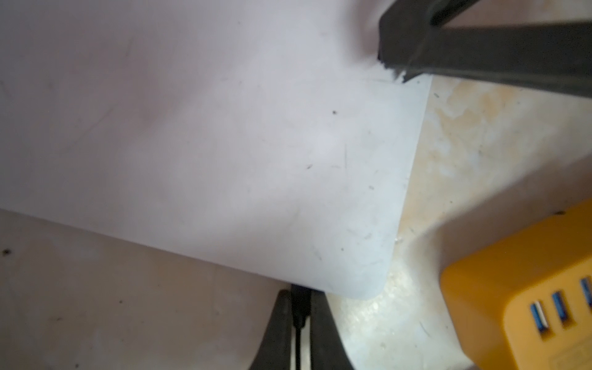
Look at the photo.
Question: What's the left-right separation from the fingertips to the silver laptop at (224,144)?
Answer: left 3.0 cm

Question: What's the left-right separation from the fingertips to the black charger plug at (300,301)?
Answer: right 0.1 cm

Question: What's the left-right separation from the fingertips to the orange power strip at (519,288)?
Answer: right 8.4 cm

Question: Report the distance the silver laptop at (224,144) lies ahead of the fingertips along the gripper's heading.
Answer: 1.9 cm

